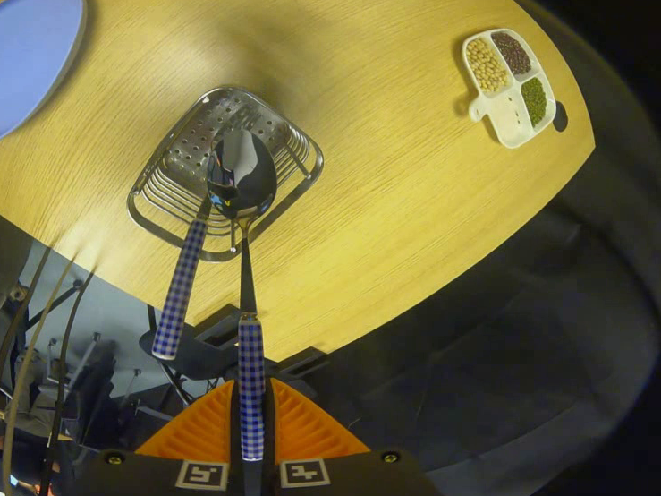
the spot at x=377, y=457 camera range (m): 0.063
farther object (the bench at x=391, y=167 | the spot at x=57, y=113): bench at x=391, y=167
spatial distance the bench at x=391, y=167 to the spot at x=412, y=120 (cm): 6.0
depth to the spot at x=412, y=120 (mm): 250
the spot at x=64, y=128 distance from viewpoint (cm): 15.3
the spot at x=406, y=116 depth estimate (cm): 24.6
